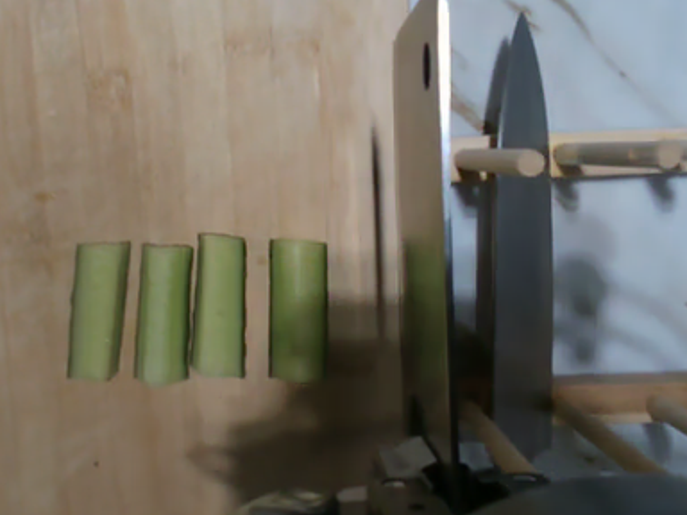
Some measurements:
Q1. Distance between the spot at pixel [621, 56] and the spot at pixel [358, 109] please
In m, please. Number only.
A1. 0.124

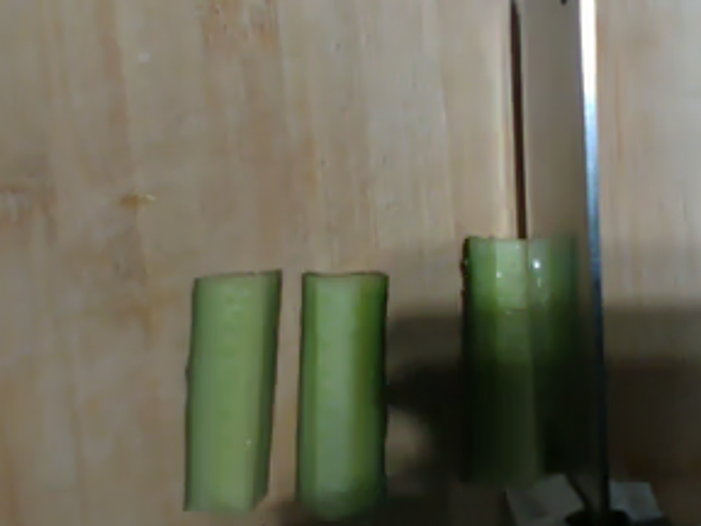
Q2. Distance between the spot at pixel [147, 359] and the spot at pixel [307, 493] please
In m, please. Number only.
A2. 0.053

